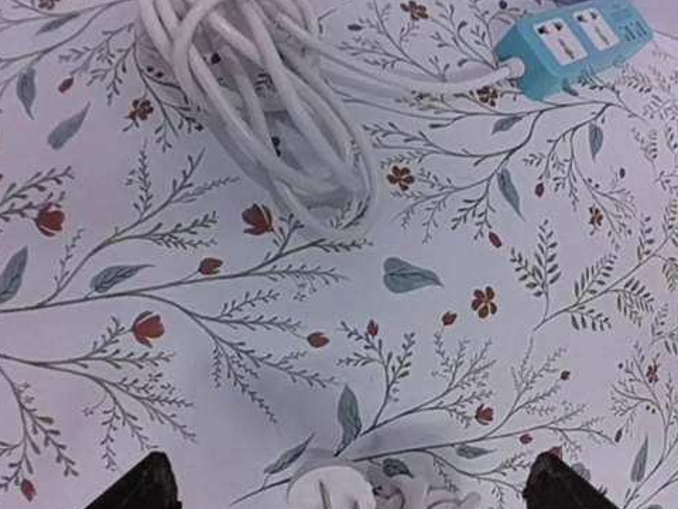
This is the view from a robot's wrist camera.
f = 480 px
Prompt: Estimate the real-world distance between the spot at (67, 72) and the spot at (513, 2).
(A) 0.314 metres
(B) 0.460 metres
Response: (A) 0.314 metres

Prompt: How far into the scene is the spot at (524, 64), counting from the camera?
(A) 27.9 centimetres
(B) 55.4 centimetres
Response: (A) 27.9 centimetres

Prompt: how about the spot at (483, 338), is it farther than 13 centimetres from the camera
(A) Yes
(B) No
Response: (A) Yes

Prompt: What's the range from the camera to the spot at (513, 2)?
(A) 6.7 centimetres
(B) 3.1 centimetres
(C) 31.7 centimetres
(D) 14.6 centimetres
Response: (C) 31.7 centimetres

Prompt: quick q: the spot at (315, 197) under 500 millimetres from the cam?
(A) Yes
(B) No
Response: (A) Yes

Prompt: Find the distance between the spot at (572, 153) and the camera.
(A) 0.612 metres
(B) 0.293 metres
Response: (B) 0.293 metres

